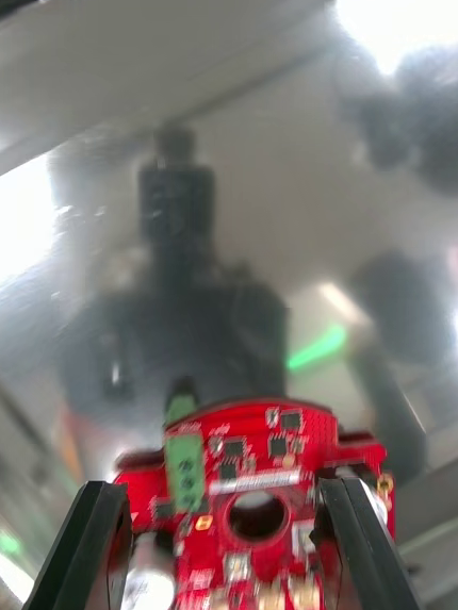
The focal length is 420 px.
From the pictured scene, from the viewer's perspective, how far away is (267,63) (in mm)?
104

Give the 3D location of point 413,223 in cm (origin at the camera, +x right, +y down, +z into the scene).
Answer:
(5.3, -2.4, 12.0)

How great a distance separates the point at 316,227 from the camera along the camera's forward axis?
0.382 ft

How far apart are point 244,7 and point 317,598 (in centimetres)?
17.0

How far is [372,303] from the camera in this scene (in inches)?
4.91

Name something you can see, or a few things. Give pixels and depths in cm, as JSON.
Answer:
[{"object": "round red circuit board", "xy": [254, 450], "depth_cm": 12.8}]

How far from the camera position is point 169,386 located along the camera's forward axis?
12.4cm

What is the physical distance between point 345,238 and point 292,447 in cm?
6.5

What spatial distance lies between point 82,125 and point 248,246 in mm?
52

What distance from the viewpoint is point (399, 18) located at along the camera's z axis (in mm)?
105

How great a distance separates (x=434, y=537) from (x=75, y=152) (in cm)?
17.3

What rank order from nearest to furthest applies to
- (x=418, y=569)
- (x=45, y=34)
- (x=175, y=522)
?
(x=45, y=34) < (x=175, y=522) < (x=418, y=569)

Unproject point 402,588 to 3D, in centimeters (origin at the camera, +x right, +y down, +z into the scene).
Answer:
(2.9, 4.8, 7.1)

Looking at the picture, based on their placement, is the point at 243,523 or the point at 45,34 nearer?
the point at 45,34

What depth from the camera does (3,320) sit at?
11.3cm

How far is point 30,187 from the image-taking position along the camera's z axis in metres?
0.105

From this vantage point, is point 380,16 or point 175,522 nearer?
point 380,16

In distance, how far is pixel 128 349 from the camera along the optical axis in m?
0.119
